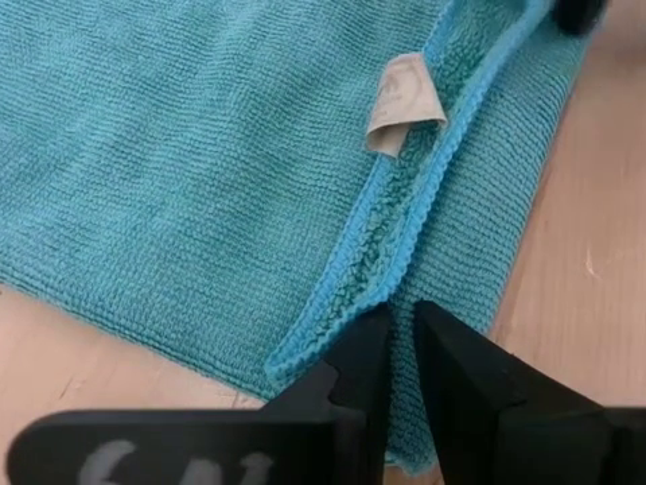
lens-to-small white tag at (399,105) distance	0.12 metres.
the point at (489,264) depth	0.11 metres.
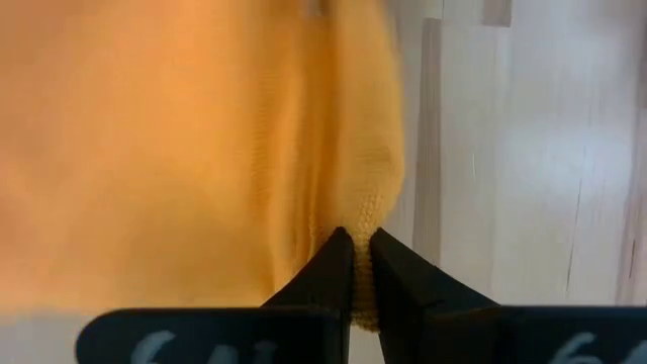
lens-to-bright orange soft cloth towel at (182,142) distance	0.13 metres.
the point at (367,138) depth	0.12 metres.
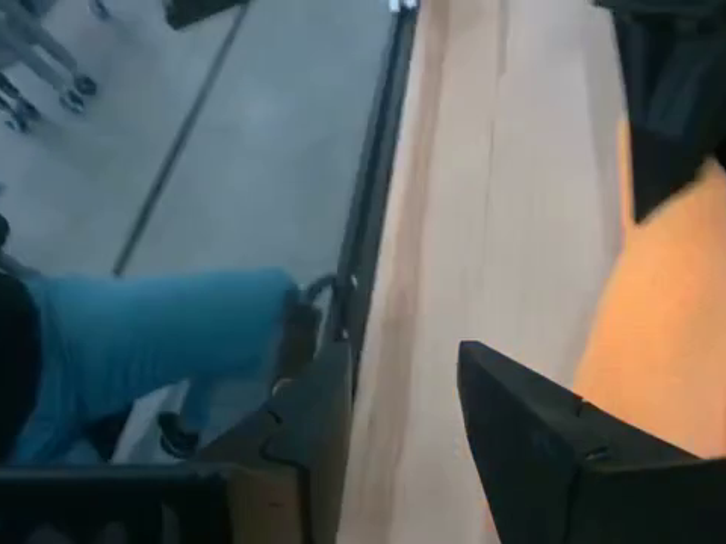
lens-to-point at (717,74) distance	0.15 metres.
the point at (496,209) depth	0.23 metres.
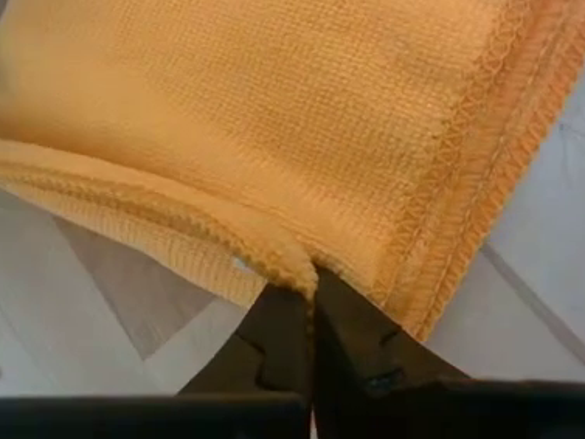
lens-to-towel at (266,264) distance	0.11 metres.
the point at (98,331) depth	0.15 metres.
